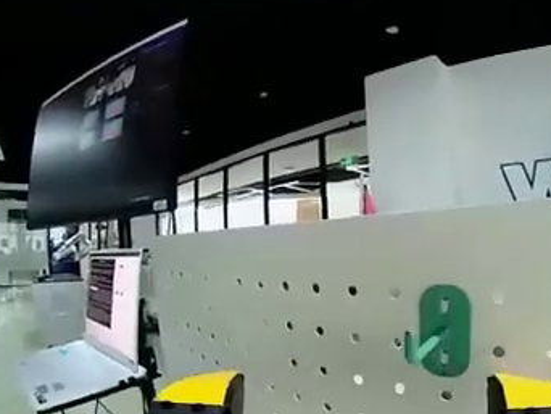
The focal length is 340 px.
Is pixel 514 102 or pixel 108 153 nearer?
pixel 108 153

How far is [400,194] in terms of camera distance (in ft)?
8.60

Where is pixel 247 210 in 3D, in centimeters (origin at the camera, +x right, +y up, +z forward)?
(-41.4, -4.5, 498.0)

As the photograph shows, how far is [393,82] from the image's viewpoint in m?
2.73

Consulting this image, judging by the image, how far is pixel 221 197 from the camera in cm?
534.4

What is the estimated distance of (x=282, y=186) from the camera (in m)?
4.45

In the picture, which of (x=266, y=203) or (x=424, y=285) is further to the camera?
(x=266, y=203)

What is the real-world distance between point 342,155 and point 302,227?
142.69 inches

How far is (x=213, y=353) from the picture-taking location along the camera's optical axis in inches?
11.21

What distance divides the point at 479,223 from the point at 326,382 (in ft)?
0.43

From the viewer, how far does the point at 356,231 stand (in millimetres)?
172

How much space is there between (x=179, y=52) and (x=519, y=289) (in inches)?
24.40

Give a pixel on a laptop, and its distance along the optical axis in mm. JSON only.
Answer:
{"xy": [82, 361], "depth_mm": 641}

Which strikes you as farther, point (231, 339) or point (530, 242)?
point (231, 339)

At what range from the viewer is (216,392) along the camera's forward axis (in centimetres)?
9.7

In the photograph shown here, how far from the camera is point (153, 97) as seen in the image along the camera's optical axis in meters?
0.57

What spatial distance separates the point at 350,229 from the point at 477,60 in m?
2.89

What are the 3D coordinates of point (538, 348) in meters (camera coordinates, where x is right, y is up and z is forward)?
(0.104, -0.059, 0.099)
